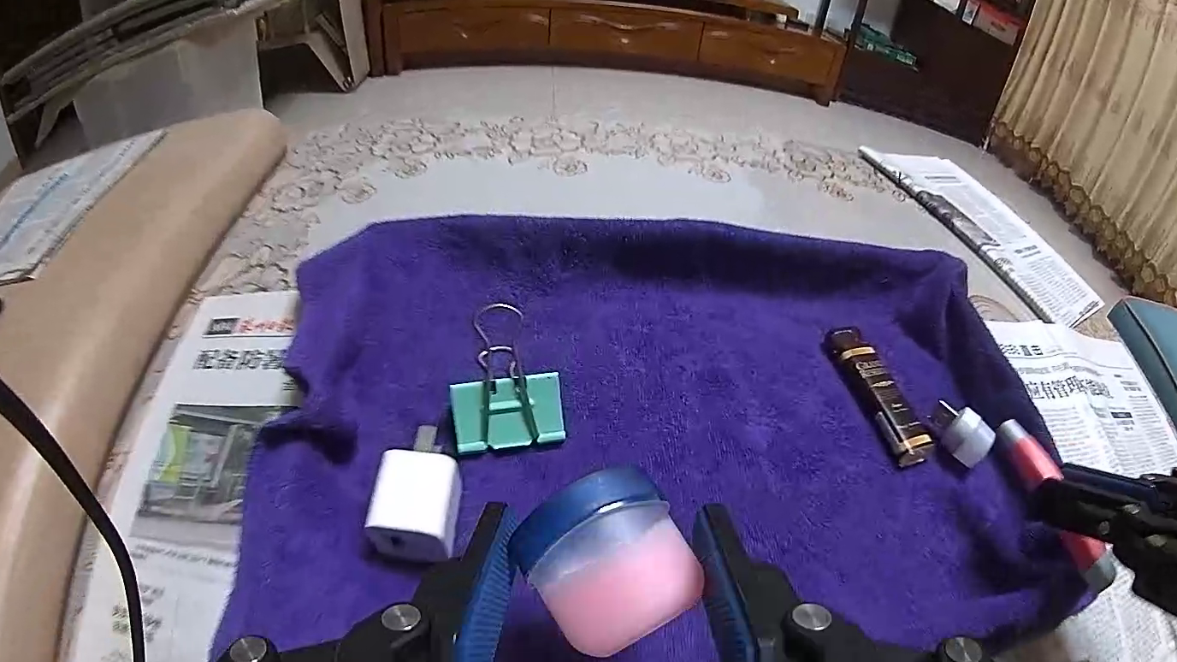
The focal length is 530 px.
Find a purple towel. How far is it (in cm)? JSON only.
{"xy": [681, 335], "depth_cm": 24.7}
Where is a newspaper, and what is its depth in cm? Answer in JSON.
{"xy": [990, 227], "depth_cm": 40.6}
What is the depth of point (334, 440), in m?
0.170
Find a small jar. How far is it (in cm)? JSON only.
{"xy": [605, 556], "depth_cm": 10.3}
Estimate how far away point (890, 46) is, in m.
1.711
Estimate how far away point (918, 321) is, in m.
0.267
